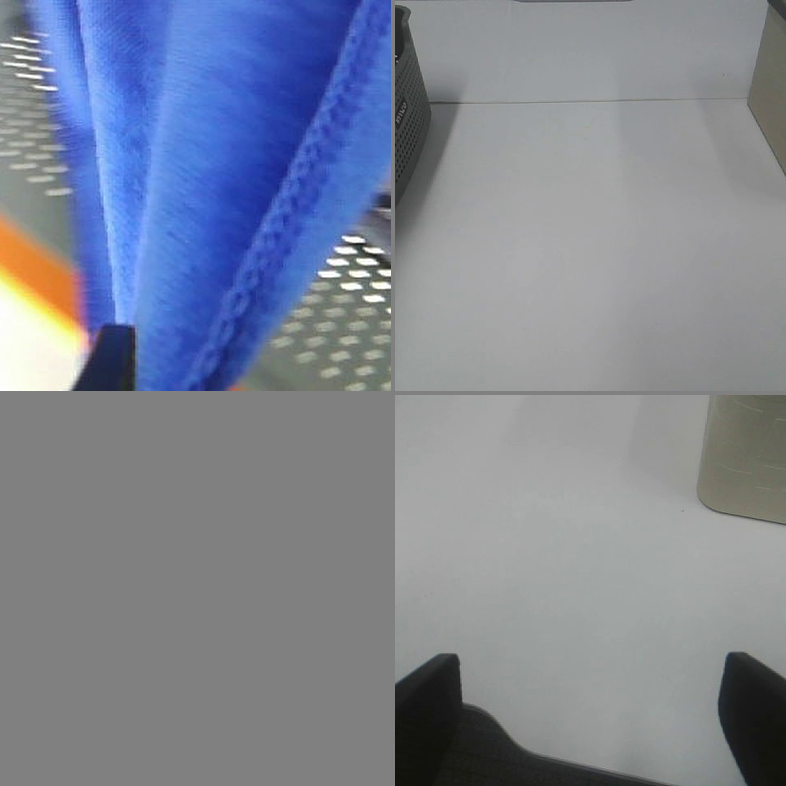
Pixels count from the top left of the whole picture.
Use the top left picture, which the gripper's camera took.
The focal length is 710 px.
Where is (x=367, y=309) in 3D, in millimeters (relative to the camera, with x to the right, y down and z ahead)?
(73, 49, 312)

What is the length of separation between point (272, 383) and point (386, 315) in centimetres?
7.2

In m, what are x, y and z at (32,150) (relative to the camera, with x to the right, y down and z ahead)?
(-0.074, -0.021, 0.317)

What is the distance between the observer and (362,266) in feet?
1.095

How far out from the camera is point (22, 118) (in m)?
0.332

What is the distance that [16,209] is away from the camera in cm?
28.7

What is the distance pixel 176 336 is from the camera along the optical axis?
0.107m

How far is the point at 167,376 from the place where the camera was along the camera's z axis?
97 millimetres

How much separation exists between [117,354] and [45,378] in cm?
28.5

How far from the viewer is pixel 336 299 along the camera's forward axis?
312 millimetres

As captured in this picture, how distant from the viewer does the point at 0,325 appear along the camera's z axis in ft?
1.259

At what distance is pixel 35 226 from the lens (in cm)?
28.2

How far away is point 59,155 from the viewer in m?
0.319

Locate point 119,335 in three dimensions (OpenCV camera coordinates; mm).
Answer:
(-12, 22, 111)
